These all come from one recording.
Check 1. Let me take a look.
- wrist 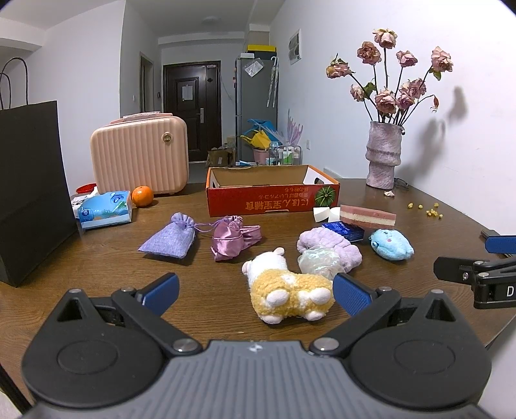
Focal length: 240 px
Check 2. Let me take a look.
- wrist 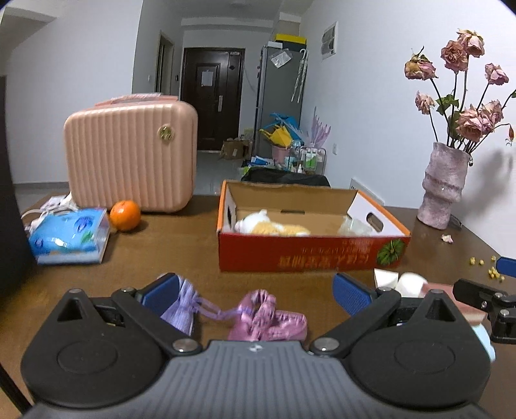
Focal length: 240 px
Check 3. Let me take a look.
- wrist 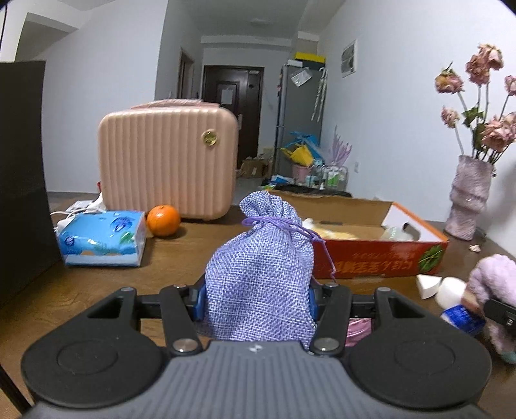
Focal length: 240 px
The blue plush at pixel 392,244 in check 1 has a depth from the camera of 0.38 meters.
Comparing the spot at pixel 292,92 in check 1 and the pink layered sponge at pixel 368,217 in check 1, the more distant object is the spot at pixel 292,92 in check 1.
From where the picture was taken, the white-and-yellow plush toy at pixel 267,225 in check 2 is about 0.37 meters away.
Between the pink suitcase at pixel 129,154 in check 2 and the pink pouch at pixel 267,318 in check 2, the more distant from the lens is the pink suitcase.
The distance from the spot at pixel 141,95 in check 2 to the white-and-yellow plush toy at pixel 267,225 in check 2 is 0.41 meters.
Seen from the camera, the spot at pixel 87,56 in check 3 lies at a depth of 1.96 meters.
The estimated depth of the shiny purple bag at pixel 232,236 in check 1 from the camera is 0.39 meters.
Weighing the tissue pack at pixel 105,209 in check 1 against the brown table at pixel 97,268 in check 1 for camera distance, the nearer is the brown table.
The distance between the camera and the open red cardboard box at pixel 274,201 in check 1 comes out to 0.58 meters.
